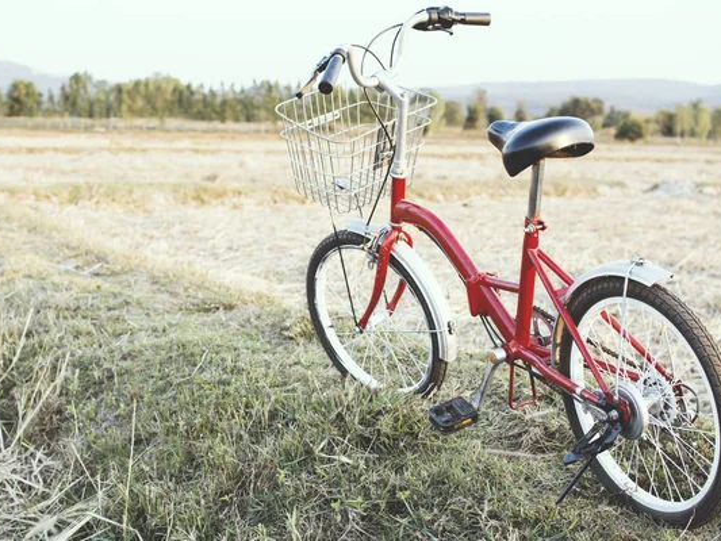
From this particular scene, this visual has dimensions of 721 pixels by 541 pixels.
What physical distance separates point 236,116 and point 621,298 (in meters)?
53.6

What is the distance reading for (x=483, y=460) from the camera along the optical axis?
278cm

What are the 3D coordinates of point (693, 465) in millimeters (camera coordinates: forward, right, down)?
(2743, 1337, 786)

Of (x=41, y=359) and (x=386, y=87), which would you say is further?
(x=41, y=359)

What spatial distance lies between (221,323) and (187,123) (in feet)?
164

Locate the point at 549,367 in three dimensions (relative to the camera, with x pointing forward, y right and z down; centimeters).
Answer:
(273, 76, 39)

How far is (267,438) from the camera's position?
3.02m

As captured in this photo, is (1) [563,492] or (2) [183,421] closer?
(1) [563,492]

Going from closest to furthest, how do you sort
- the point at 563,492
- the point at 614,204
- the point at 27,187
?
1. the point at 563,492
2. the point at 27,187
3. the point at 614,204

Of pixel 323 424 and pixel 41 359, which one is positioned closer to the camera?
pixel 323 424

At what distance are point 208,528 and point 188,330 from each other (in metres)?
1.74

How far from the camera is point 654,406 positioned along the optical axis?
248 cm

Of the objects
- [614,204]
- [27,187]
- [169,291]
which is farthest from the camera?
[614,204]

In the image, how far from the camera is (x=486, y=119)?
62.5 m

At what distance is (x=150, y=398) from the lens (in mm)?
3557

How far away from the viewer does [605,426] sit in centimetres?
252

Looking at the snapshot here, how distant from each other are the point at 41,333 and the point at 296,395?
2156 millimetres

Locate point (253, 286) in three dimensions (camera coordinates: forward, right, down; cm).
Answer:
(601, -96, 14)

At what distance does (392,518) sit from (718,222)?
9.16 m

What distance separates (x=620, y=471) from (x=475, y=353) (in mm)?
1542

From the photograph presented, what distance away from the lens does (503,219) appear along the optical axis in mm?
10343

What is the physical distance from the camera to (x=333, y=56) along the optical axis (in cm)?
264

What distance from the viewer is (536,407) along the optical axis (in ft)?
10.8
